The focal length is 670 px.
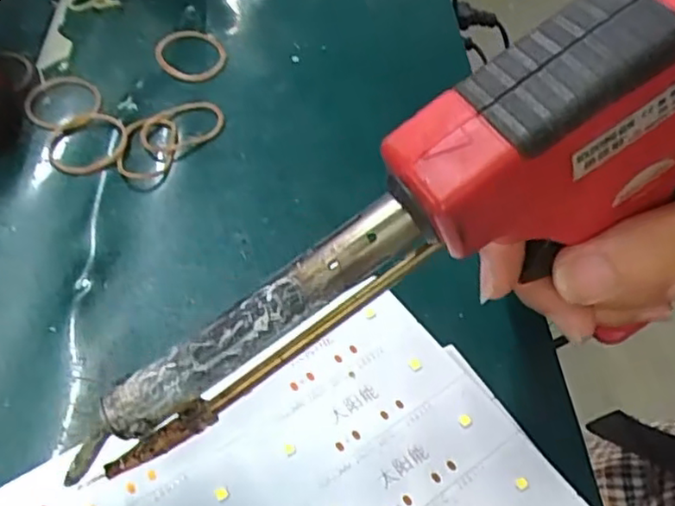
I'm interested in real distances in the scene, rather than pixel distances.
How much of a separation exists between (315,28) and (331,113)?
5.8 centimetres

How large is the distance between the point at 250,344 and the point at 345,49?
0.726 ft

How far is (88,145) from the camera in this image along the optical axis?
26.7 cm

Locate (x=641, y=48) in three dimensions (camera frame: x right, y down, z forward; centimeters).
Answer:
(6.2, -4.1, 13.5)

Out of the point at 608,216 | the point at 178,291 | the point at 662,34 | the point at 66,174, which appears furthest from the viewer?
the point at 66,174

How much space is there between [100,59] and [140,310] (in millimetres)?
142

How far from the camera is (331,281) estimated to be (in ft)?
0.493

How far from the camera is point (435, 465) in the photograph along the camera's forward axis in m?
0.190

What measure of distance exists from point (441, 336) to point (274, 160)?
0.105 meters

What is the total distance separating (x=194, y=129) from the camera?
28.0 centimetres

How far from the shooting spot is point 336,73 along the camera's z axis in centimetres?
32.3

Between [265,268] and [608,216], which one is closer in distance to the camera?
[608,216]

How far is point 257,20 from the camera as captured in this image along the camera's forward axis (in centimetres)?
33.5

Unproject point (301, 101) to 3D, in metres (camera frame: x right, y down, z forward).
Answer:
(-0.016, -0.069, 0.303)

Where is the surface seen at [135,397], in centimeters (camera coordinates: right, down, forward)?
(-4.6, 3.3, 15.2)

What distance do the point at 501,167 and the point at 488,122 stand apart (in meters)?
0.010

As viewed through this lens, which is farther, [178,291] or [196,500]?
[178,291]

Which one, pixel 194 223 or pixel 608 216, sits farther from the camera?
pixel 194 223

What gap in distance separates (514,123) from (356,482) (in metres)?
0.108

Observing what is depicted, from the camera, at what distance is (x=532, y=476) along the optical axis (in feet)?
0.626

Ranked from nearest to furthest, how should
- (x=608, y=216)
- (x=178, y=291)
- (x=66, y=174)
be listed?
(x=608, y=216) → (x=178, y=291) → (x=66, y=174)

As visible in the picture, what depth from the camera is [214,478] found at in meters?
0.183

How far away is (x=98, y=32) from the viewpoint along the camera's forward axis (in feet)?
1.049
